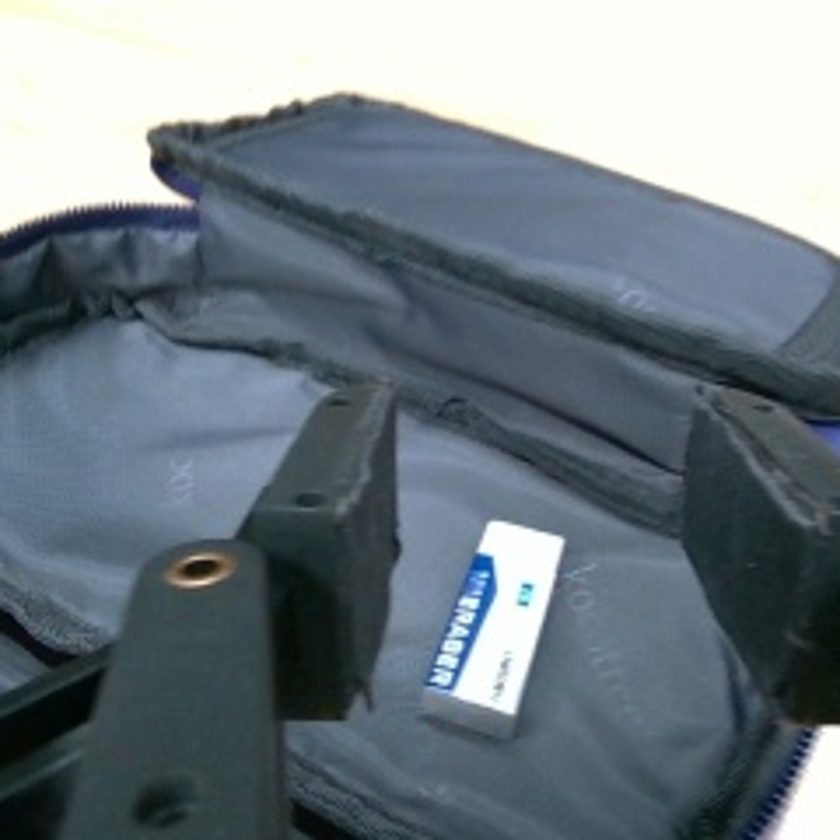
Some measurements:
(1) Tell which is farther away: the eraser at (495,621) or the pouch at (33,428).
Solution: The pouch is farther.
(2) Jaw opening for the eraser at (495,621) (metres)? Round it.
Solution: Close to 0.02 metres.
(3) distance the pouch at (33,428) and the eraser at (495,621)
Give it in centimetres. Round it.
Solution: Straight line: 13 centimetres.
